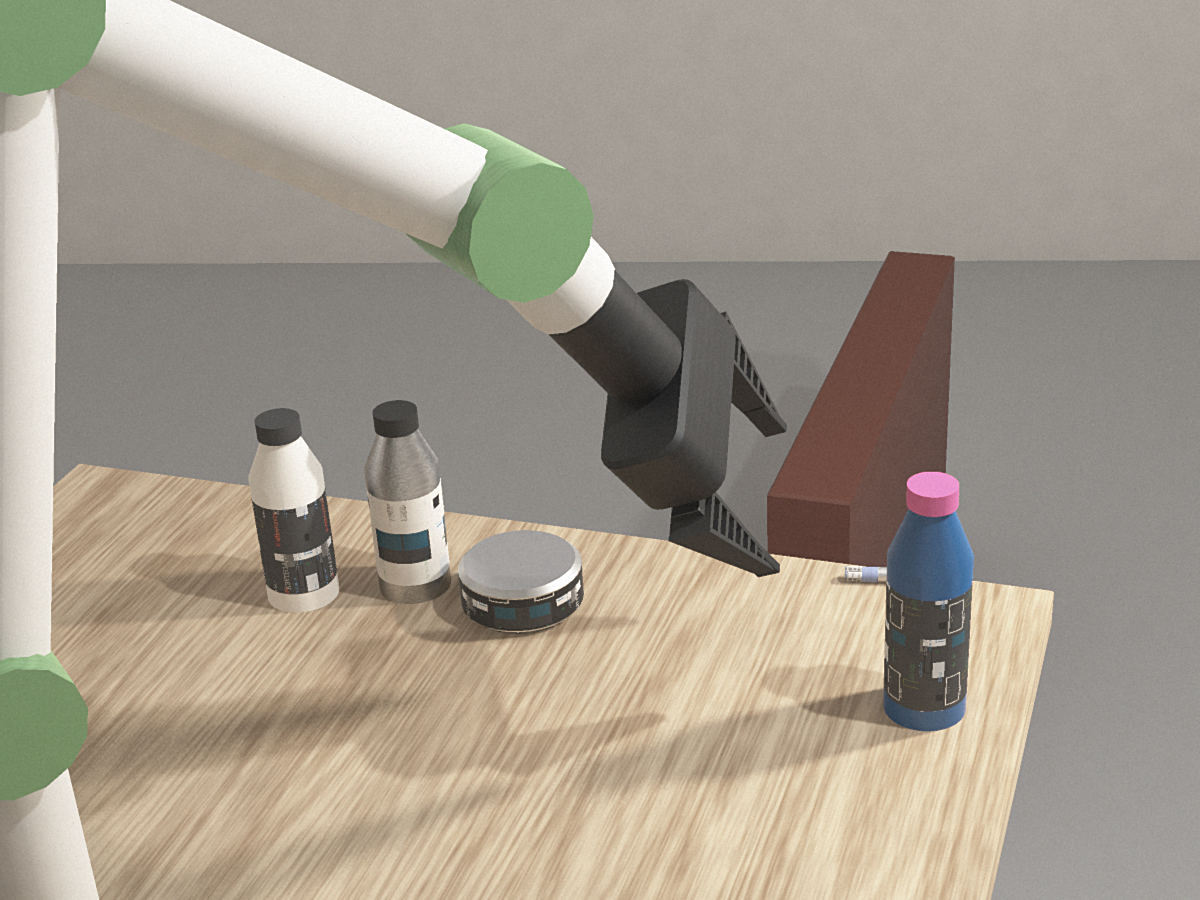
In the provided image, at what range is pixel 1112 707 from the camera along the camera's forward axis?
266.1 centimetres

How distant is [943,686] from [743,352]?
0.774 feet

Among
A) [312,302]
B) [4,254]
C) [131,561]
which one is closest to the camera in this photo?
[4,254]

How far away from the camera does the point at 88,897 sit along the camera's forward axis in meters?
0.929

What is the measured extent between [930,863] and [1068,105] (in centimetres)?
311.3

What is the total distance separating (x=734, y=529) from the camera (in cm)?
103.8

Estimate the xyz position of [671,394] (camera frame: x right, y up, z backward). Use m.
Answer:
(0.038, 0.030, -0.994)

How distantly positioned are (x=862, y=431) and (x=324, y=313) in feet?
6.303

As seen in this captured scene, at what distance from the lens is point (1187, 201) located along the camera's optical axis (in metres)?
3.960

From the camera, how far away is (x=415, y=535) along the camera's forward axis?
1.267 metres

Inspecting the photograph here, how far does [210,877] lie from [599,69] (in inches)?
122.24

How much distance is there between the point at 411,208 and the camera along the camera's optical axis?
86.5 cm

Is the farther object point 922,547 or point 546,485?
point 546,485

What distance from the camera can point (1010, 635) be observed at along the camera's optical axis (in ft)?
4.009

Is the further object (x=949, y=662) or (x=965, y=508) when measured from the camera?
(x=965, y=508)

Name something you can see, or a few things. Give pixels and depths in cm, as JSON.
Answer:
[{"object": "can", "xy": [521, 581], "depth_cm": 124.6}]

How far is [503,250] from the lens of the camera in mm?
883

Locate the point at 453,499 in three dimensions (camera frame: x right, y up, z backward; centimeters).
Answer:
(-25.9, -8.7, -328.2)
